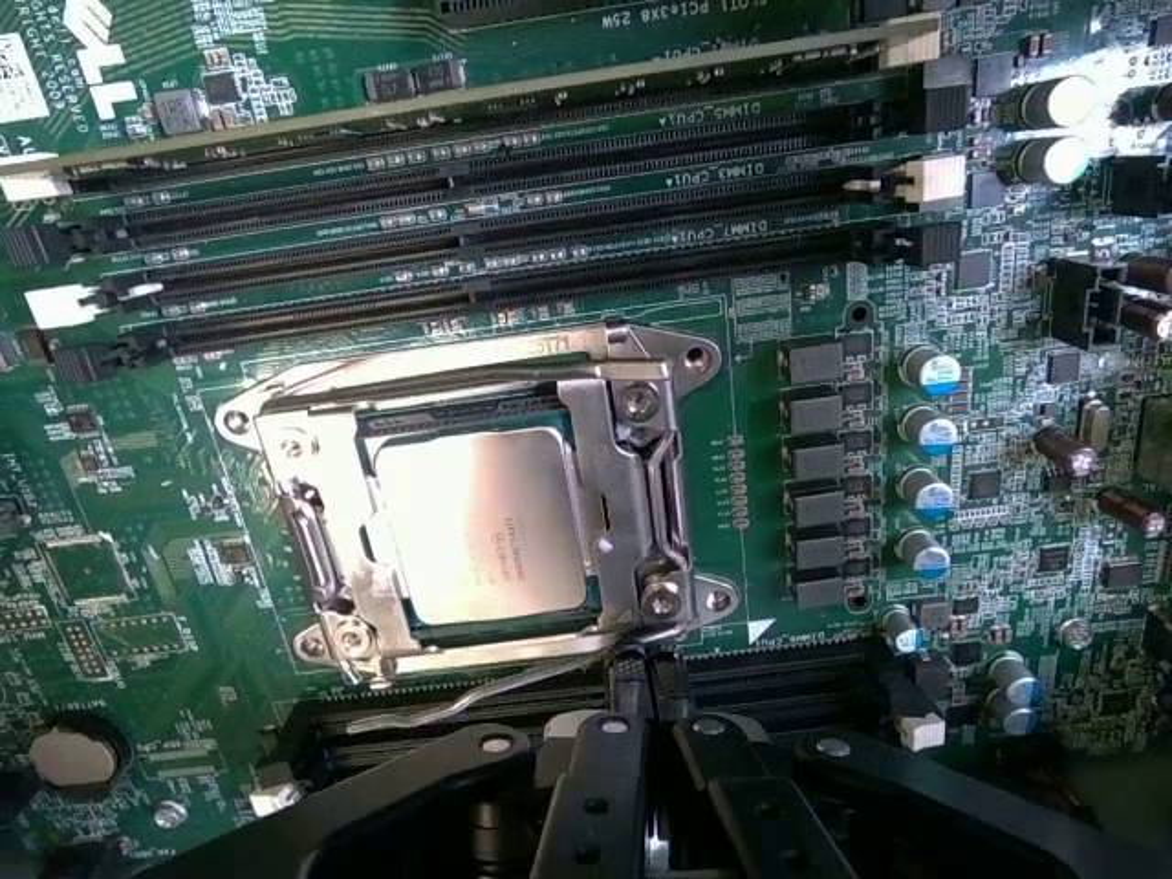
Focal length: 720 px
Quick one: depth of the cpu? Tell me briefly. Maybe 0.146m.
width of the cpu? Tell me briefly. 0.039m wide.
Checking: how far is the green motherboard from my camera right now? Tell me briefly. Its depth is about 0.158m.
